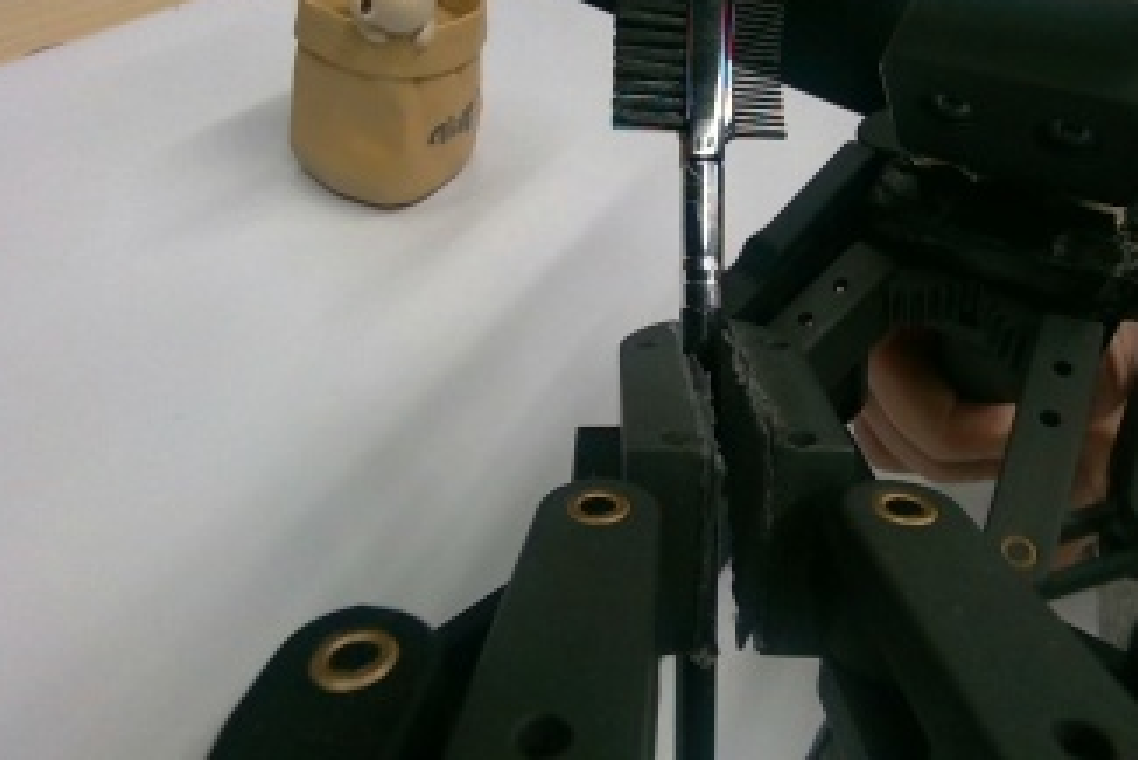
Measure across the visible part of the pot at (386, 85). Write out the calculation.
Physical span ≈ 7.3 cm
Edges: (296, 66), (482, 76)
Span in the image = √((482 - 296)² + (76 - 66)²) = 186 px
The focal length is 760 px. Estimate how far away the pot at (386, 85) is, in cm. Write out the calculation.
Distance = focal length · physical span / span in the image = 760 · 7.3 / 186 = 29.8 cm
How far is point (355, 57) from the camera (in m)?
0.281
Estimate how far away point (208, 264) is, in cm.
28.1
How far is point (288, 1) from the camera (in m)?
0.435
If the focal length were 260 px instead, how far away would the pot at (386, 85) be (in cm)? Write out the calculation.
Distance = focal length · physical span / span in the image = 260 · 7.3 / 186 = 10.2 cm
